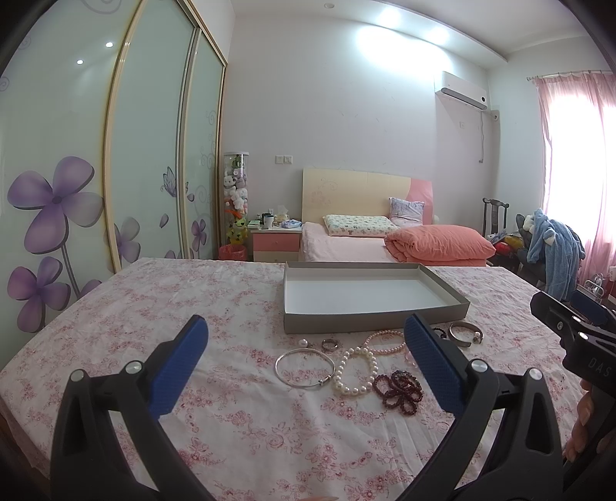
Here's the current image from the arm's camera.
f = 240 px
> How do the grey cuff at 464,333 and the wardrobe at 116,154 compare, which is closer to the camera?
the grey cuff
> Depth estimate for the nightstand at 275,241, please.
2.16 meters
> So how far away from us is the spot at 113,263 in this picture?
0.76 meters
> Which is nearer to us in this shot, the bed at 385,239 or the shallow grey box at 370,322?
the shallow grey box
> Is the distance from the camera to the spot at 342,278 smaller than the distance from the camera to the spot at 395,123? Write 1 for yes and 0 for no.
1
